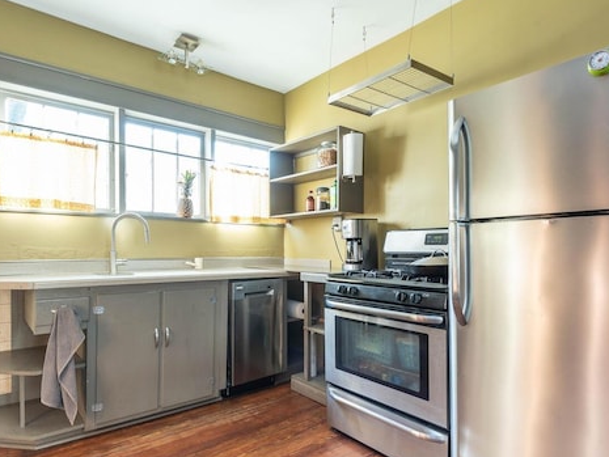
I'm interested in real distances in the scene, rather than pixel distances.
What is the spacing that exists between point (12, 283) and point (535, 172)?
2.64 metres

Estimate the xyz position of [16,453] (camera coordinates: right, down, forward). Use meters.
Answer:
(-1.62, 1.26, 1.91)

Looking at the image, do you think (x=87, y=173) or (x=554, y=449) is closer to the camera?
(x=554, y=449)

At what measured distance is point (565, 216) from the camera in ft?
4.76

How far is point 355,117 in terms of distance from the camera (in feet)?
10.8

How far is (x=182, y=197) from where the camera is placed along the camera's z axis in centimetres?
322

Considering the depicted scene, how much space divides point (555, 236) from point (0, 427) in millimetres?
3051

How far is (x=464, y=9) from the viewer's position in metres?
2.63

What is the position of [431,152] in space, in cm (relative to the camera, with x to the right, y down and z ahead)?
(88, -53, 272)

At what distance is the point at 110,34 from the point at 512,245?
3118 mm

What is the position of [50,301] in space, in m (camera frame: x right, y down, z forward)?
(-1.47, 0.42, 2.03)

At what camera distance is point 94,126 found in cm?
290

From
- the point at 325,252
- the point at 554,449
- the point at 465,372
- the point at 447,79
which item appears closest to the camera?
the point at 554,449

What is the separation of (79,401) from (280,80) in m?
3.18

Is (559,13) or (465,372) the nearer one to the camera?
(465,372)

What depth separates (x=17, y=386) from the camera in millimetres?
2377

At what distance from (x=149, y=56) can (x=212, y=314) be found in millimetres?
2190

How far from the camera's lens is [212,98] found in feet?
11.3

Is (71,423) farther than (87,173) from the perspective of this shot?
No

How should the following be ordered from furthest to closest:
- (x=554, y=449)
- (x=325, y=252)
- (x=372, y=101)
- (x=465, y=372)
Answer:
(x=325, y=252) > (x=372, y=101) > (x=465, y=372) > (x=554, y=449)

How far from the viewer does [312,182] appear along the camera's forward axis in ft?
12.1

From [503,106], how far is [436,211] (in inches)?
43.5

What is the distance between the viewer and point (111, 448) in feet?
6.65
